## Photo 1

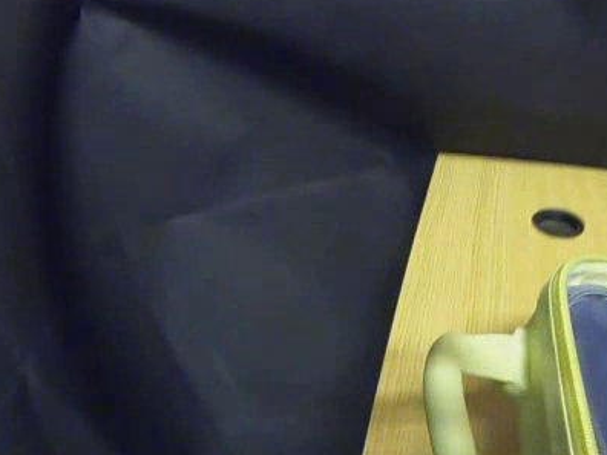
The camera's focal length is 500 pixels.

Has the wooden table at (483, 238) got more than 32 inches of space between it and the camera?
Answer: No
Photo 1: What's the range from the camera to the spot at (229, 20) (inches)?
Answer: 20.3 inches from the camera.
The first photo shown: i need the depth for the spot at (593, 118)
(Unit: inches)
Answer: It's about 19.5 inches away.
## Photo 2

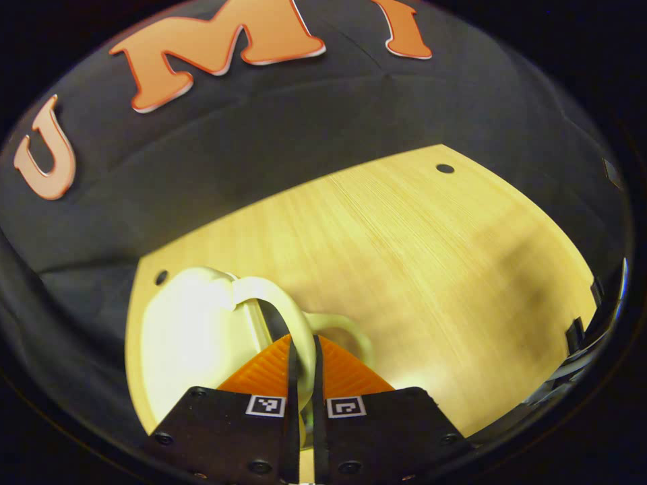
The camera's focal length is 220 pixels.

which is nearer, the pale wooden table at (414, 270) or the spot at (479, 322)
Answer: Closer: the spot at (479, 322)
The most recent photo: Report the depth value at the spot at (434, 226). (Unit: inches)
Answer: Maybe 16.1 inches.
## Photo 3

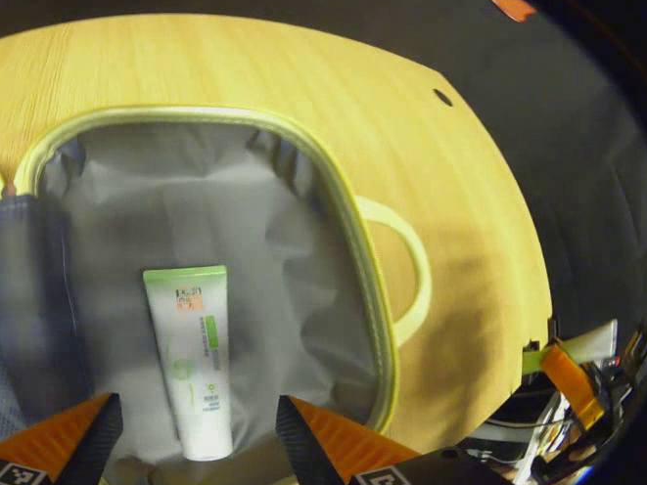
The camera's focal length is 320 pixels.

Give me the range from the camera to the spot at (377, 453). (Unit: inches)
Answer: I'd estimate 3.5 inches.
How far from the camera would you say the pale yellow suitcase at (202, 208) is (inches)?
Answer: Close to 9.4 inches.
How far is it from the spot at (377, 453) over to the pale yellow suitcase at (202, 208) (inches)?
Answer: Looks like 8.9 inches.
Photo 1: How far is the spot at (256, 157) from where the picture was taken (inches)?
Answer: 23.7 inches, roughly.
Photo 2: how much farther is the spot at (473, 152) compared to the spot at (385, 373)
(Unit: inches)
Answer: The gap is 13.4 inches.
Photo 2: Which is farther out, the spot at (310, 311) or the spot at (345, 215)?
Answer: the spot at (345, 215)
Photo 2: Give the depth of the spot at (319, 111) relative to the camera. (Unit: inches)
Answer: 14.7 inches from the camera.
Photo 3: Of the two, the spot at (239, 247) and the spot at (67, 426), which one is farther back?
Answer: The spot at (239, 247) is farther.
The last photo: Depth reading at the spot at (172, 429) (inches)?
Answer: 6.8 inches from the camera.
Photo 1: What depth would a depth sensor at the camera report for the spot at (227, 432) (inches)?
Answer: The depth is 29.3 inches.
